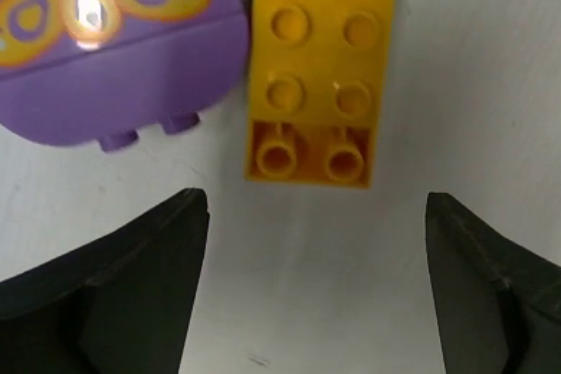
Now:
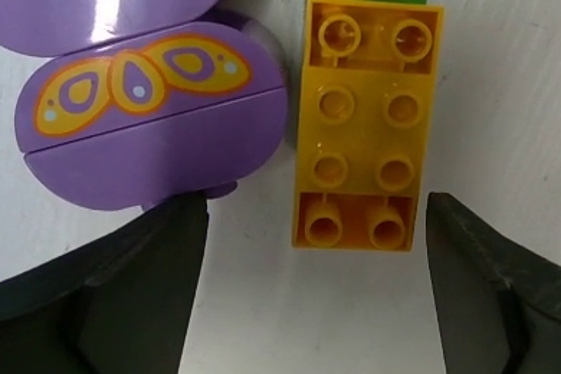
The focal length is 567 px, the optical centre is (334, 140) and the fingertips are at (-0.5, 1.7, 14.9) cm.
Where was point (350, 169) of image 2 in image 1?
[304, 94]
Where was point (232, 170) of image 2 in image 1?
[190, 102]
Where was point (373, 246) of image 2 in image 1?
[329, 179]
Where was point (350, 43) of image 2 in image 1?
out of view
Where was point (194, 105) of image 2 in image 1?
[150, 32]
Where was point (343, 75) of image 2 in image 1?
out of view
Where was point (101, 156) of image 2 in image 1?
[54, 87]
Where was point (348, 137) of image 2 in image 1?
[303, 60]
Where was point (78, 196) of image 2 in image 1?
[30, 131]
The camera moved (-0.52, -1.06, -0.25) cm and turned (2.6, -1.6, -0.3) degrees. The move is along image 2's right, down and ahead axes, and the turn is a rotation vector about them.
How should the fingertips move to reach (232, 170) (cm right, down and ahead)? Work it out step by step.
Match in image 1: (190, 102)
Lens distortion: small
Without the rotation = (190, 102) rotated by (-2.6, 1.6, 0.3) degrees = (207, 127)
Shift in y = 127 - 170 = -43 px
Pixels from centre = 127 - 140 = -13 px
Depth = (focal length × move down - pixels from centre × move ahead) / shift = (567 × (-1.06) - (-13) × (-0.25)) / (-43) = (-601.02 - 3.25) / (-43) = -604.27 / (-43) = 14.1 cm
Right of the camera = (x - centre x) × depth / focal length = (232 - 334) × 14.1 / 567 = -2.5 cm
Down from the camera = (y - centre y) × depth / focal length = (170 - 140) × 14.1 / 567 = 0.7 cm
From the fingertips = (right, down, depth) - fingertips = (-2.5, 0.7, 14.1) - (-0.5, 1.7, 14.9) = (-2.0, -1.0, -0.8) cm
Would the fingertips close on that exact spot? maybe
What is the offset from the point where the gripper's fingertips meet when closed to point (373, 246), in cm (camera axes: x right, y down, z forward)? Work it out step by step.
Match in image 1: (329, 179)
Lens distortion: small
Without the rotation = (329, 179) rotated by (-2.6, 1.6, 0.3) degrees = (345, 205)
Shift in y = 205 - 246 = -41 px
Pixels from centre = 205 - 140 = 65 px
Depth = (focal length × move down - pixels from centre × move ahead) / shift = (567 × (-1.06) - 65 × (-0.25)) / (-41) = (-601.02 - (-16.25)) / (-41) = -584.77 / (-41) = 14.3 cm
Right of the camera = (x - centre x) × depth / focal length = (373 - 334) × 14.3 / 567 = 1.0 cm
Down from the camera = (y - centre y) × depth / focal length = (246 - 140) × 14.3 / 567 = 2.7 cm
From the fingertips = (right, down, depth) - fingertips = (1.0, 2.7, 14.3) - (-0.5, 1.7, 14.9) = (1.5, 1.0, -0.6) cm
Would the fingertips close on that exact spot? yes
